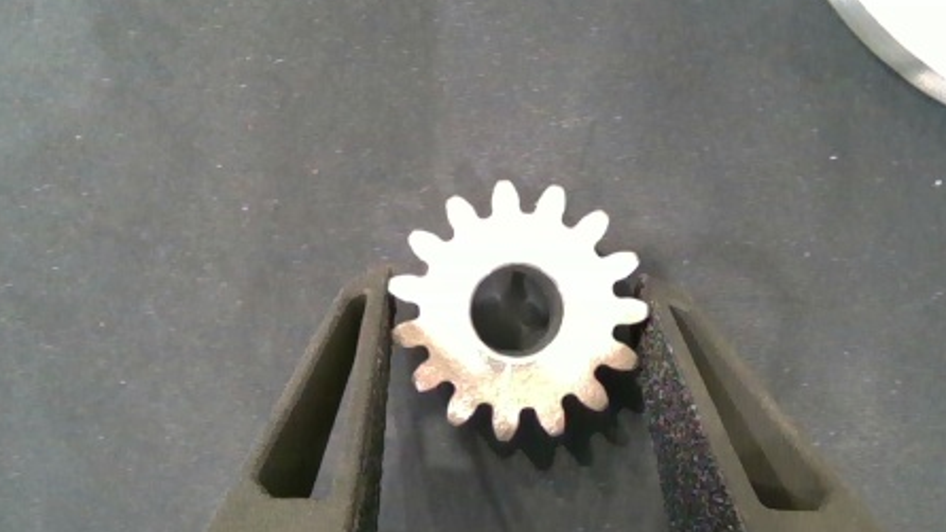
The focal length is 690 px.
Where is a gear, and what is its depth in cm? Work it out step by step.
Position in the image: (518, 376)
Endpoints: (503, 181), (531, 408)
Apparent size = sqrt((531 - 503)^2 + (408 - 181)^2) = 229 px
Physical size: about 3.8 cm
Depth = focal length * physical size / apparent size = 690 * 3.8 / 229 = 11.4 cm
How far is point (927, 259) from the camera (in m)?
0.136
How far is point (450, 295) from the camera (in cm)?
11.4
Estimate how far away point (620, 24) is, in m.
0.135
